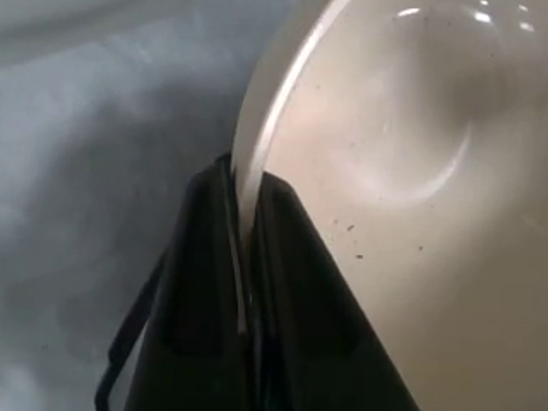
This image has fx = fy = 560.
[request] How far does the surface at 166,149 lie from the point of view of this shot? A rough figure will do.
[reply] 64 cm
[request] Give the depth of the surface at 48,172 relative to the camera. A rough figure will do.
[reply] 61 cm
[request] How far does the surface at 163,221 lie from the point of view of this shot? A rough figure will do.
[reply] 65 cm
